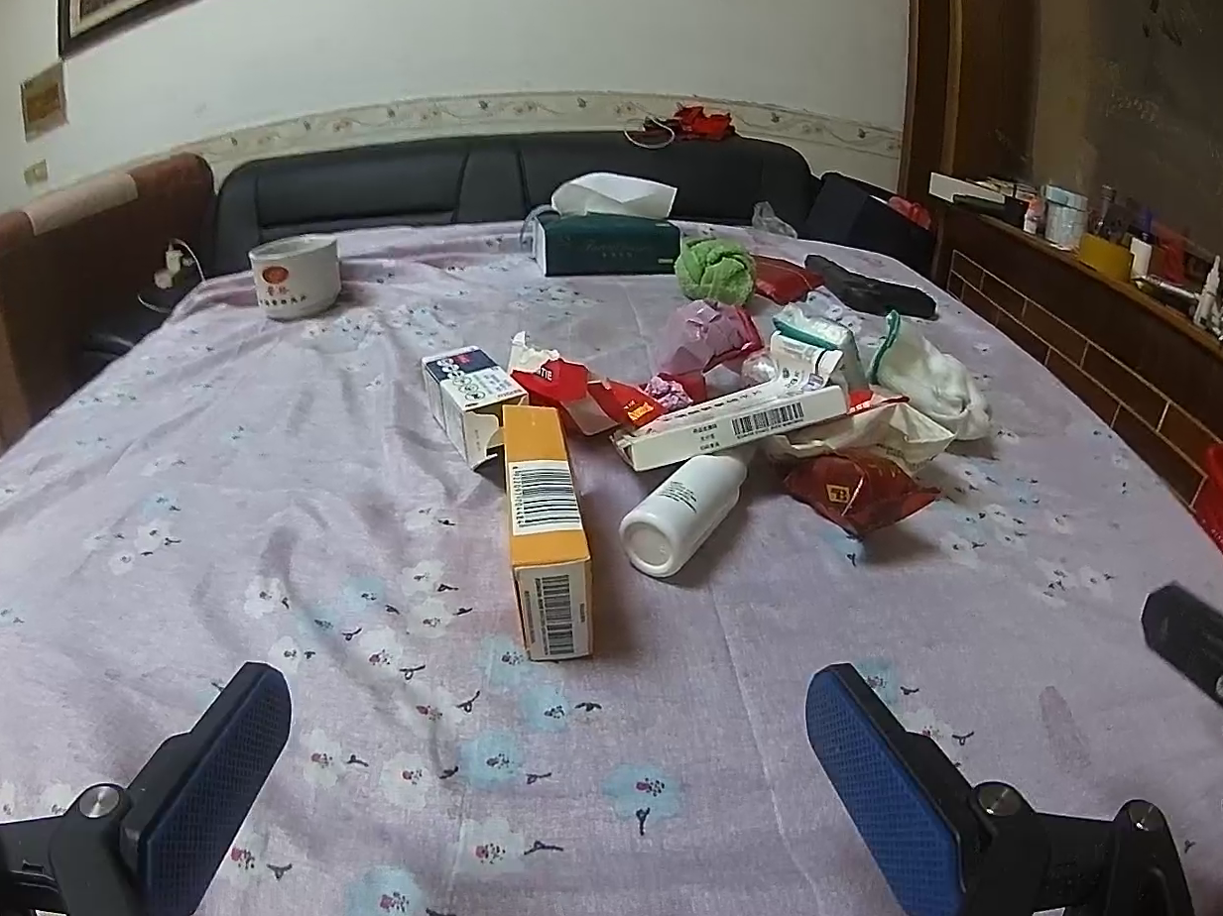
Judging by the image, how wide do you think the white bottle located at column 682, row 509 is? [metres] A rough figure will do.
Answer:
0.03 metres
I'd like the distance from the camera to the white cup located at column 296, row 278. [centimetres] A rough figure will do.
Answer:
49 centimetres
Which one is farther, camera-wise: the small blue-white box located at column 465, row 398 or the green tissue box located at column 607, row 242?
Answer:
The green tissue box
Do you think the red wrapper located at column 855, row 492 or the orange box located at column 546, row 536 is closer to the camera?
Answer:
The orange box
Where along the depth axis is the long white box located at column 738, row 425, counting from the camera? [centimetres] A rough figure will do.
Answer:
27 centimetres
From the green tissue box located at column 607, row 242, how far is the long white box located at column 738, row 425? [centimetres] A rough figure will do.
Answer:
39 centimetres
